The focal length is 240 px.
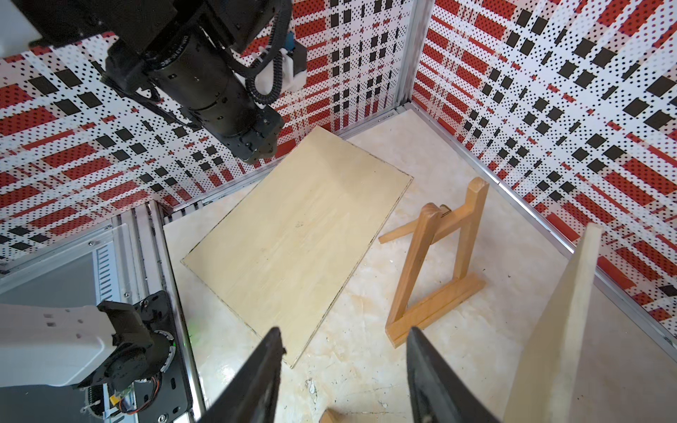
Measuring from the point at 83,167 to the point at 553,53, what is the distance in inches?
33.97

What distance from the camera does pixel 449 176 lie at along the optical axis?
0.589 meters

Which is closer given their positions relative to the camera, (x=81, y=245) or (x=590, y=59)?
(x=590, y=59)

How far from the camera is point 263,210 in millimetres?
543

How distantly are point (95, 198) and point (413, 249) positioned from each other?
0.628m

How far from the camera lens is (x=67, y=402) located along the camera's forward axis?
0.381 m

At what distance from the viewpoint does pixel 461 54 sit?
1.804 feet

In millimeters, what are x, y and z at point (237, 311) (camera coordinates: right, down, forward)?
(-192, 180, 441)

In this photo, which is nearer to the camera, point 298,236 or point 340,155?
point 298,236

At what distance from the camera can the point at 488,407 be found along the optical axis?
0.374m

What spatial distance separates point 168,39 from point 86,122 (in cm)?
36.6

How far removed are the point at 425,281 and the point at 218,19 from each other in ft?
1.551

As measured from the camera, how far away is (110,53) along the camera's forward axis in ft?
0.589

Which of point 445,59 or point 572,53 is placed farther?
point 445,59

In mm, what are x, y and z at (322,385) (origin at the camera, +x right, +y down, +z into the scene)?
(-31, 271, 388)

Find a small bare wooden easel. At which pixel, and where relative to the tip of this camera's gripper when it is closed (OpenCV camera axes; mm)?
[435,264], offset (193, 56, 389)

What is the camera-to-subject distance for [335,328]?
0.429m

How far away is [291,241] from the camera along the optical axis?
50.5 centimetres
